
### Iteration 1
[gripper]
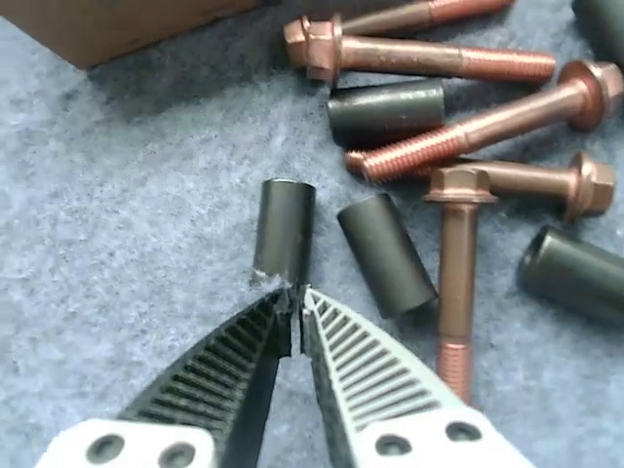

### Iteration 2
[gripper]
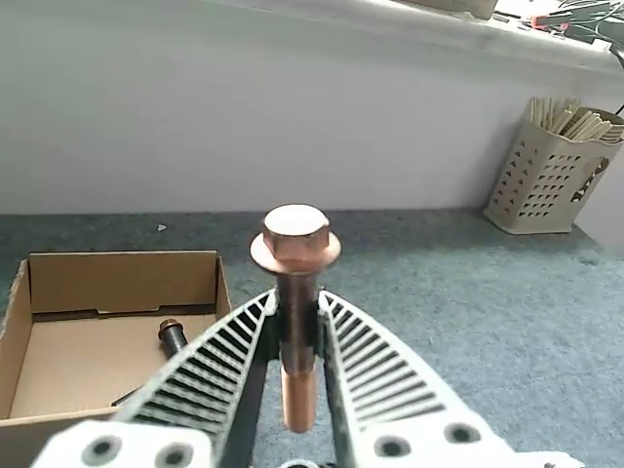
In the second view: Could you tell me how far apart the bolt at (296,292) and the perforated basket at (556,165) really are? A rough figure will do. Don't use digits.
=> Six hundred thirteen millimetres
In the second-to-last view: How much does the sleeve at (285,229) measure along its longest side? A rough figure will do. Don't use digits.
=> Twenty-nine millimetres
